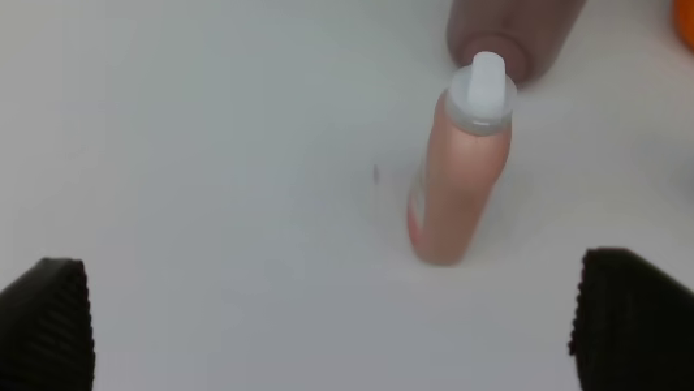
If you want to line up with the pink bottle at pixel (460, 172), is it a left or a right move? right
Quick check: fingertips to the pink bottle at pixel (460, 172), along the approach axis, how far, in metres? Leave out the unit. 0.190
